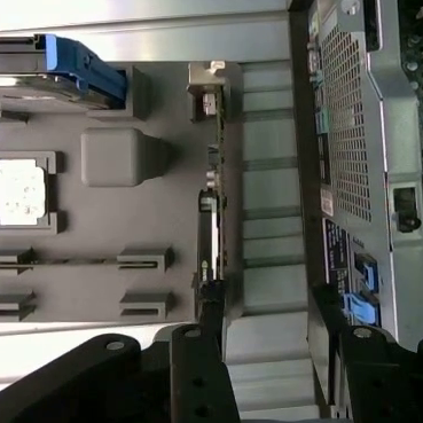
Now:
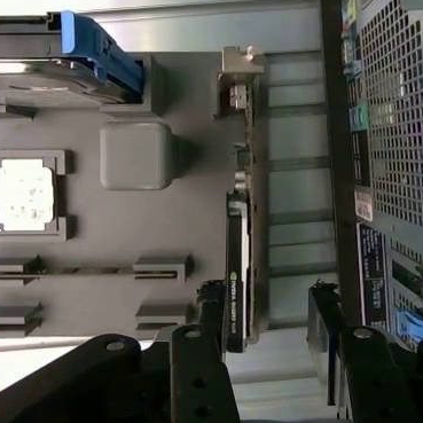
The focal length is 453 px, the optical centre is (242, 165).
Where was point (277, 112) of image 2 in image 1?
[251, 116]
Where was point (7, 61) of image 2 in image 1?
[0, 76]
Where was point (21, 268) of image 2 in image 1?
[15, 259]
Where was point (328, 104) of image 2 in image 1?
[296, 109]
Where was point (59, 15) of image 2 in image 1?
[44, 37]
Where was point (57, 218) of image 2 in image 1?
[49, 213]
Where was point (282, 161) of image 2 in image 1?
[256, 161]
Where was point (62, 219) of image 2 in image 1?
[53, 214]
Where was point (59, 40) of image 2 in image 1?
[44, 58]
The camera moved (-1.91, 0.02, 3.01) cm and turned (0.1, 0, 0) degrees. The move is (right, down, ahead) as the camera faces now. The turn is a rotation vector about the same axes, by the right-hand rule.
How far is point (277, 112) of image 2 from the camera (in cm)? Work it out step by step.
In image 1: (251, 116)
Lens distortion: small
Corrected for the turn = (251, 116) rotated by (-0.1, 0, 0) degrees = (251, 117)
Parallax in x = 251 − 277 = -26 px
Pixels from centre = 251 − 242 = 9 px
Depth = (focal length × move right − pixels from centre × move ahead) ÷ parallax = (453 × (-1.91) − 9 × 3.01) ÷ (-26) = (-865.23 − 27.09) ÷ (-26) = -892.32 ÷ (-26) = 34.3 cm
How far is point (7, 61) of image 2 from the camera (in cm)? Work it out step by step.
In image 1: (0, 76)
Lens distortion: small
Corrected for the turn = (0, 76) rotated by (-0.1, 0, 0) degrees = (0, 77)
Parallax in y = 77 − 61 = 16 px
Pixels from centre = 77 − 165 = -88 px
Depth = (focal length × move down − pixels from centre × move ahead) ÷ parallax = (453 × 0.02 − (-88) × 3.01) ÷ 16 = (9.06 − (-264.88)) ÷ 16 = 273.94 ÷ 16 = 17.1 cm
